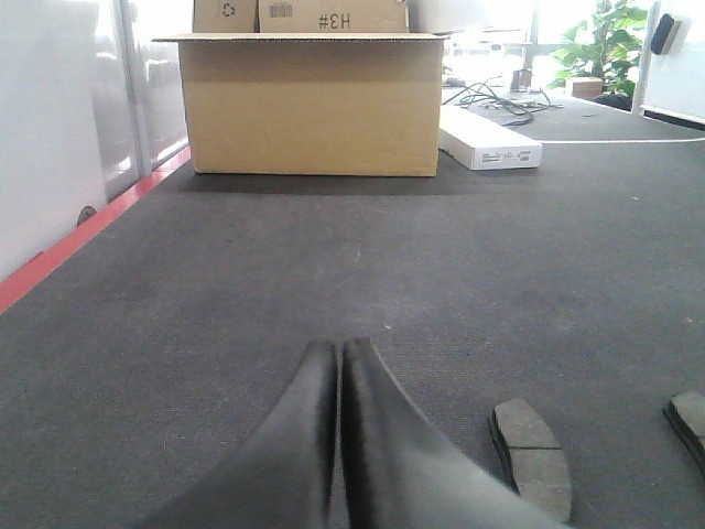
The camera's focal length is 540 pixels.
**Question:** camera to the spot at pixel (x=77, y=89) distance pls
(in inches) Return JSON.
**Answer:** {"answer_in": 32.6}

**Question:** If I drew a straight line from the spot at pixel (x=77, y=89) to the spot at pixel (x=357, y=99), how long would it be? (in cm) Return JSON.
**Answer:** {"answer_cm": 44.5}

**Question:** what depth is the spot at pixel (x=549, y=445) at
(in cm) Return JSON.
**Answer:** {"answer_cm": 33.9}

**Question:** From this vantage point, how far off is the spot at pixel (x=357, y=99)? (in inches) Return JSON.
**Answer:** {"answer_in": 37.5}

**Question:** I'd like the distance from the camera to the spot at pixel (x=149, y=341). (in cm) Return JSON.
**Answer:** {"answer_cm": 48.1}

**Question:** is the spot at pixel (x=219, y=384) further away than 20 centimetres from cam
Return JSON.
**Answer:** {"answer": true}

